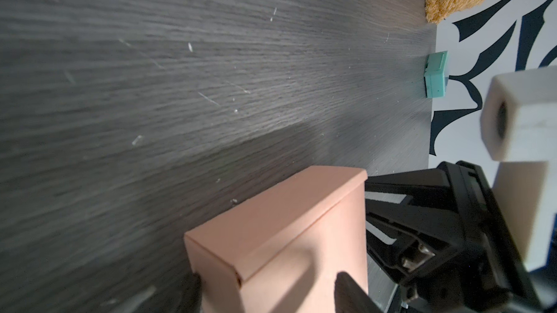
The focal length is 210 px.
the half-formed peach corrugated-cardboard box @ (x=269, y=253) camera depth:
3.0 inches
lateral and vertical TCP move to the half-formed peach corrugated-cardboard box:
Right by 0.1 inches, then up by 1.1 inches
